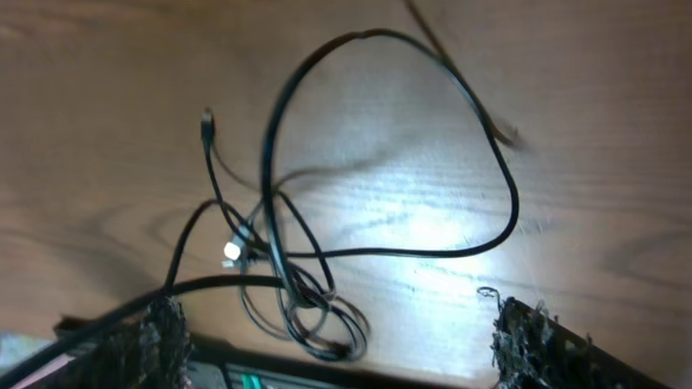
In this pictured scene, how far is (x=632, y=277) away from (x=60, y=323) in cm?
71.7

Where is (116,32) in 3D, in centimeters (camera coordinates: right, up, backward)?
(-20.3, 14.3, -32.9)

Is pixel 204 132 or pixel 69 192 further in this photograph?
pixel 69 192

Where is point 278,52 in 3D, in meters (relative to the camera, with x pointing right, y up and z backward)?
(-0.053, 0.111, -0.299)

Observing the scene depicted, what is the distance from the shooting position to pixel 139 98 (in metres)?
0.352

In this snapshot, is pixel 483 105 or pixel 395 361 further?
pixel 395 361

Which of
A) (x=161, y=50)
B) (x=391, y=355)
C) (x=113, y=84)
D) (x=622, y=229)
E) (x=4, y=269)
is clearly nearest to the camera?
(x=622, y=229)

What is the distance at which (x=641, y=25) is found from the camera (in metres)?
0.233

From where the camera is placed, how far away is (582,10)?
0.780ft

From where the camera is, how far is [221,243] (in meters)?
0.403

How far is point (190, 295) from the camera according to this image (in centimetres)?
45.3

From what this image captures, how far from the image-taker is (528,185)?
0.291 metres

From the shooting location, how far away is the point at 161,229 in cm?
41.8

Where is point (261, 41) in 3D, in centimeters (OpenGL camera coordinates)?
(-6.6, 12.0, -29.9)

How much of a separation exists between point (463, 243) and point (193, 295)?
0.320 meters

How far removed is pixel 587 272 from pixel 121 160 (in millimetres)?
446

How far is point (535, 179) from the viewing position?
0.287m

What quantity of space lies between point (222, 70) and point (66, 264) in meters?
0.386

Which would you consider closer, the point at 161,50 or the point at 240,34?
the point at 240,34

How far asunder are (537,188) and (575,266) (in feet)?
0.248

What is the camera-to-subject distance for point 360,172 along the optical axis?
1.061 ft

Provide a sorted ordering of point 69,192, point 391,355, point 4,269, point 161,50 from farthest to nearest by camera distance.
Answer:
point 4,269 > point 69,192 > point 391,355 > point 161,50

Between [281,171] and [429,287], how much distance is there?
17.1 cm
